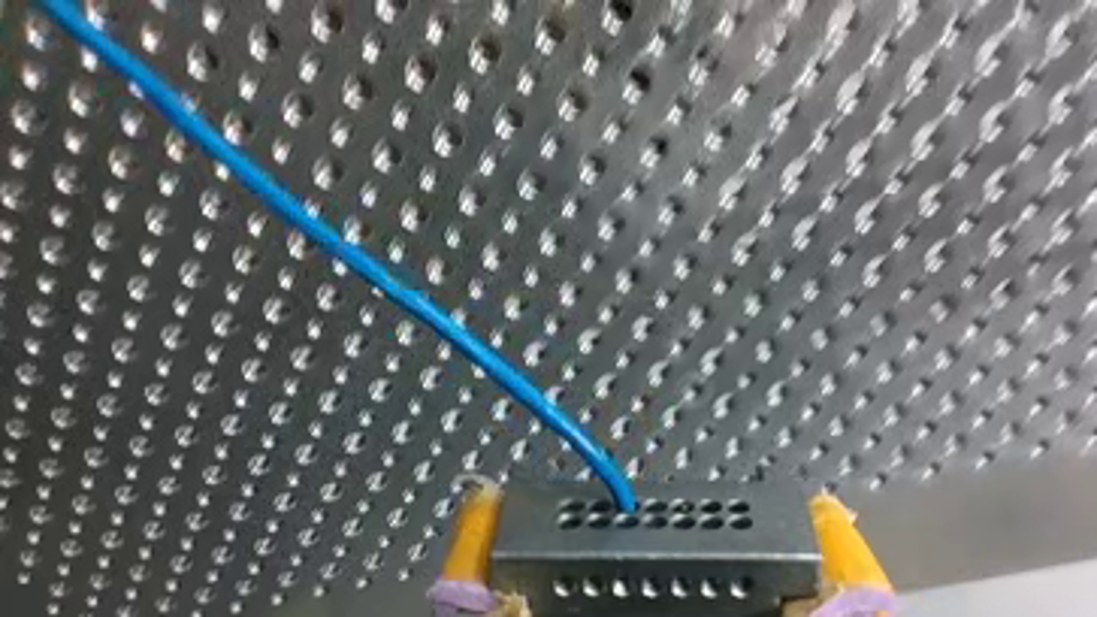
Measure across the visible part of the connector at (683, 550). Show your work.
True span ≈ 4.2 cm
Endpoints: (494, 550), (817, 550)
Apparent span = 817 − 494 = 323 px
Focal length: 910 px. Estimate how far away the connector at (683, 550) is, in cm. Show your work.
Distance from the camera = focal length × true span ÷ apparent span = 910 × 4.2 ÷ 323 = 11.8 cm
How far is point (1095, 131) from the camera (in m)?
0.276
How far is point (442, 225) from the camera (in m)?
0.295
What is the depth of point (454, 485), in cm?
36.2
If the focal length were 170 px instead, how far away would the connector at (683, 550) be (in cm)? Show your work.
Distance from the camera = focal length × true span ÷ apparent span = 170 × 4.2 ÷ 323 = 2.2 cm
